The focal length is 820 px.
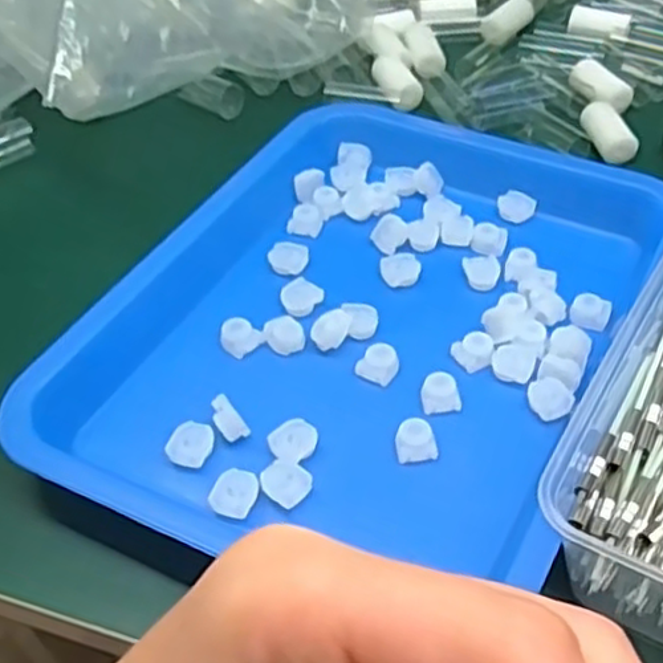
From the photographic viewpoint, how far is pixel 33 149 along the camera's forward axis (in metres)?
0.526

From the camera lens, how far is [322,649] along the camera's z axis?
10.8 cm

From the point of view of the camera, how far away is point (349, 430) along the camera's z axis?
0.346 metres

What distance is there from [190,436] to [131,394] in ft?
0.160

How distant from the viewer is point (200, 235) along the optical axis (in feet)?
1.382

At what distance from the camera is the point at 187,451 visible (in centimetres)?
34.0

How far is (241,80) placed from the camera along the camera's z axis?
55.4cm

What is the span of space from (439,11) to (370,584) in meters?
0.557

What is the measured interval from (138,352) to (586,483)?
21.3 centimetres

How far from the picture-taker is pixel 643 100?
0.529m

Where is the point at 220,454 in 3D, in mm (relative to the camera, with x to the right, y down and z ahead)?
(-46, 52, 343)

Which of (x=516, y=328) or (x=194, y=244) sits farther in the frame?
(x=194, y=244)

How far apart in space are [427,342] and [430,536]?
0.103m

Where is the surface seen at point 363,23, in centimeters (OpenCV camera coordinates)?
(2.4, -20.5, 58.3)

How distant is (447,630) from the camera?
0.327 feet

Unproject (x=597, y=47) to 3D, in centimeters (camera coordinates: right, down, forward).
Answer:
(17.3, -18.2, 54.3)

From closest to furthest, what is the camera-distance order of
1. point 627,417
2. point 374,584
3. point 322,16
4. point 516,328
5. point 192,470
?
point 374,584 < point 627,417 < point 192,470 < point 516,328 < point 322,16

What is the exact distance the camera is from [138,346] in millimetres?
385

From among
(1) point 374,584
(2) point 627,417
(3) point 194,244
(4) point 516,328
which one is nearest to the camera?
(1) point 374,584

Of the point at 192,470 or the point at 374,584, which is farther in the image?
the point at 192,470

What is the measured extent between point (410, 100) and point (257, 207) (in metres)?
0.141

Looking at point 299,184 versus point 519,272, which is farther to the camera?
point 299,184
